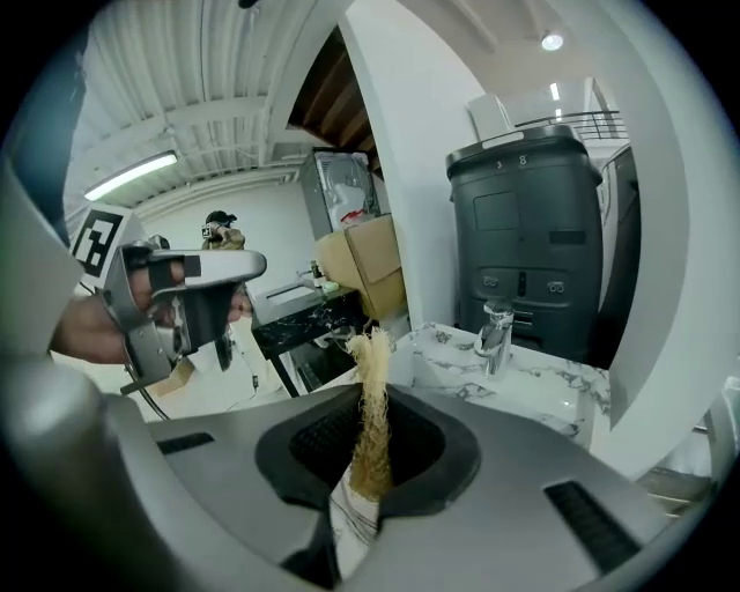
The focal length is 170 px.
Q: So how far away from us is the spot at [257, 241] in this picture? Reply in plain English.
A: The spot at [257, 241] is at a depth of 266.3 cm.
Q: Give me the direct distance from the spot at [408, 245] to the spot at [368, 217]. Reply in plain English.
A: The straight-line distance between the spot at [408, 245] and the spot at [368, 217] is 52.8 cm.
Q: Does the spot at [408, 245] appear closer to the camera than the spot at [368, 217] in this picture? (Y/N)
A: Y.
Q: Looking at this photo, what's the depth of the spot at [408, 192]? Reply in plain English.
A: The camera sees the spot at [408, 192] at a depth of 67.6 cm.
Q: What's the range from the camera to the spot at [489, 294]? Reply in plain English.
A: The spot at [489, 294] sits 58.6 cm from the camera.
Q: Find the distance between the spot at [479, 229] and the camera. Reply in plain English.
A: Seen from the camera, the spot at [479, 229] lies at a depth of 54.2 cm.
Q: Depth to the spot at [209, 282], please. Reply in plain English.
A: The spot at [209, 282] appears at a camera distance of 11.8 cm.
